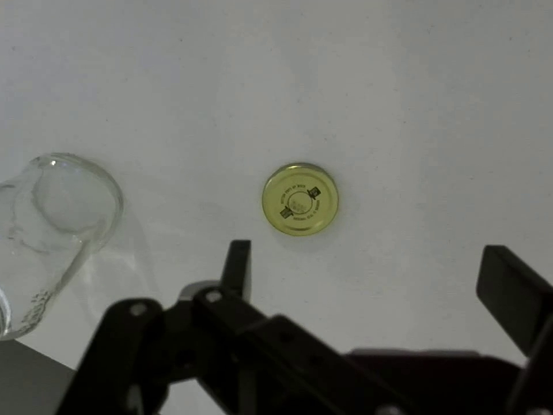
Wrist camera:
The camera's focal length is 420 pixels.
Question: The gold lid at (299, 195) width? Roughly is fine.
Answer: approx. 64 millimeters

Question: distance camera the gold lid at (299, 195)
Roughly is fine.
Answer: approx. 355 millimeters

